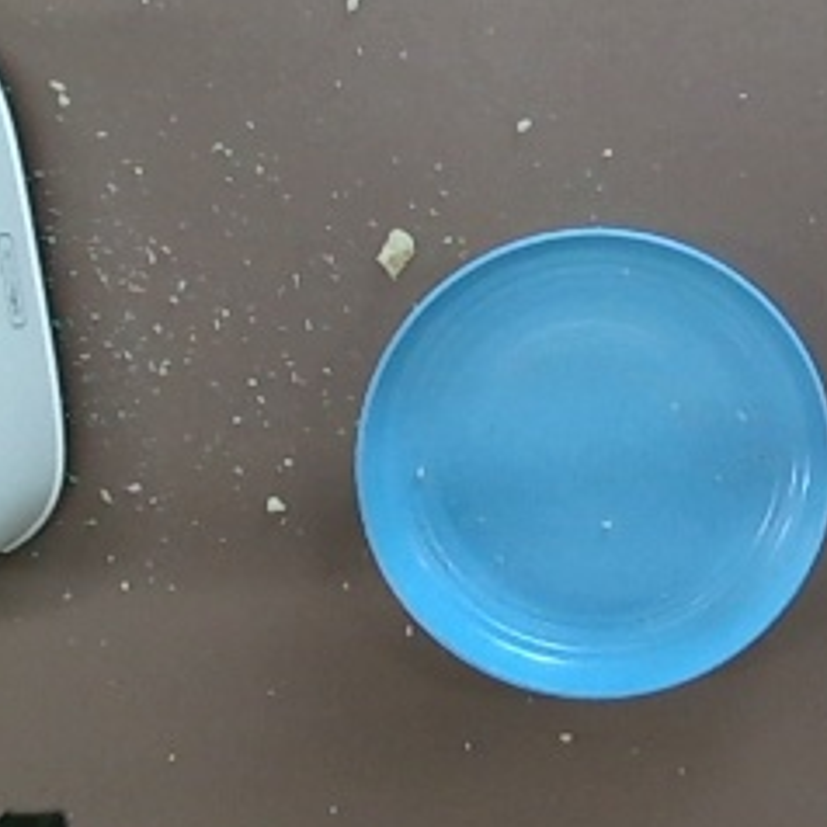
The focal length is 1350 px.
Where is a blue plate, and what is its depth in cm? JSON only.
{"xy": [595, 418], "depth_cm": 56.9}
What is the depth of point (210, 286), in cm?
57.0
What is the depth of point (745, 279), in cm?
54.5
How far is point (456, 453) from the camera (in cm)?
57.1
